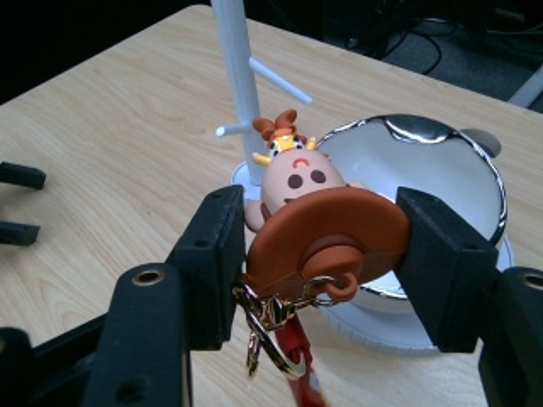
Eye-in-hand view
Of the peg stand located at (238,77) and pixel (357,39), the camera is closer to the peg stand located at (238,77).
The additional distance from the camera to pixel (153,29), beyond pixel (360,365), is thirty-seven centimetres.
The distance from the camera to pixel (109,284) comes out to thirty-two centimetres.
When pixel (238,80) and pixel (4,311) are compared by distance to the camera, the closer is pixel (238,80).
From where the picture was taken, pixel (352,211) is about eight centimetres away.
